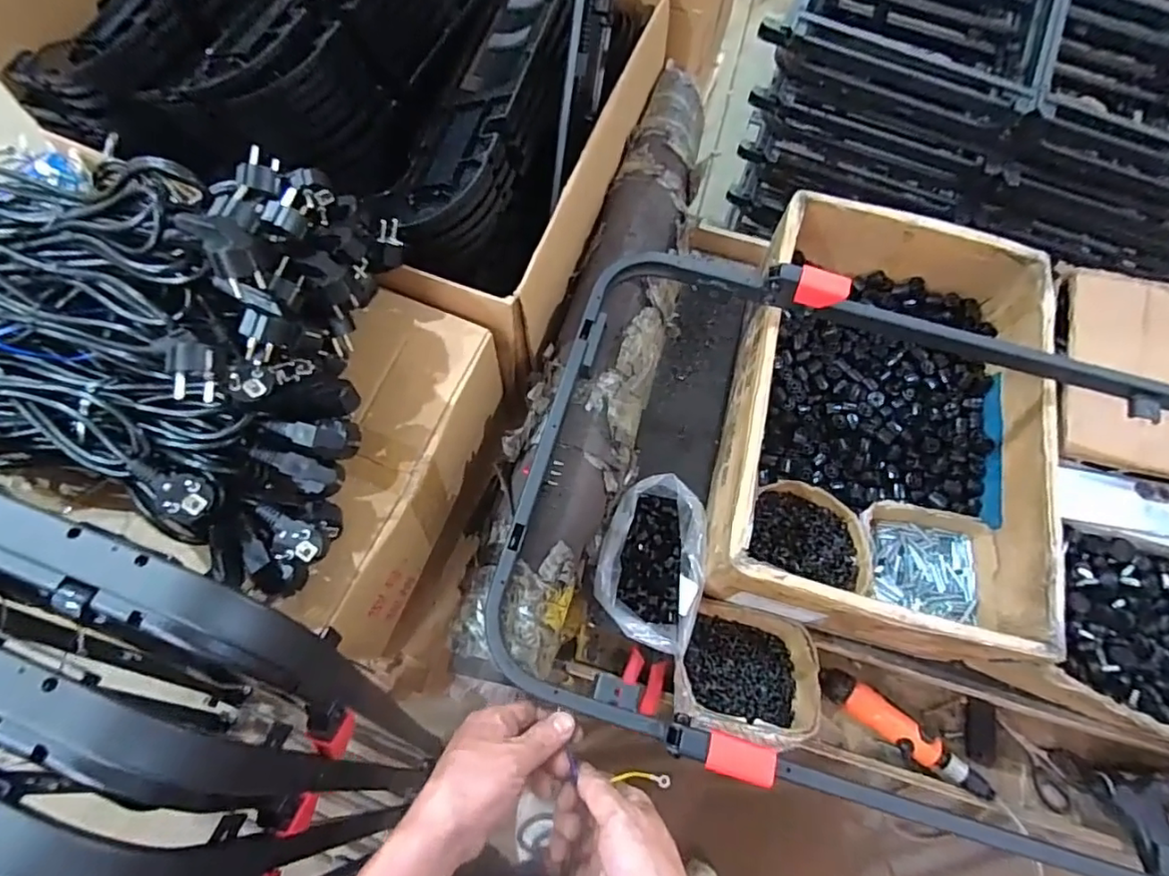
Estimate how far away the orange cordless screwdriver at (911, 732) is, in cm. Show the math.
Opposite edges: (820, 670), (992, 800)
Physical span across the line of sight ≈ 26.7 cm
Span in the image = sqrt((992 - 820)^2 + (800 - 670)^2) = 216 px
Focal length ≈ 580 px
Distance from the camera = focal length * physical span / span in the image = 580 * 26.7 / 216 = 71.7 cm
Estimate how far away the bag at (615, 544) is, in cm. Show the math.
Opposite edges: (675, 476), (632, 640)
Physical span across the line of sight ≈ 20.6 cm
Span in the image = sqrt((675 - 632)^2 + (640 - 476)^2) = 170 px
Distance from the camera = focal length * physical span / span in the image = 580 * 20.6 / 170 = 70.3 cm
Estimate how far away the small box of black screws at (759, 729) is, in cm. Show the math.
Opposite edges: (676, 661), (821, 703)
Physical span across the line of sight ≈ 18.0 cm
Span in the image = sqrt((821 - 676)^2 + (703 - 661)^2) = 151 px
Distance from the camera = focal length * physical span / span in the image = 580 * 18.0 / 151 = 69.1 cm
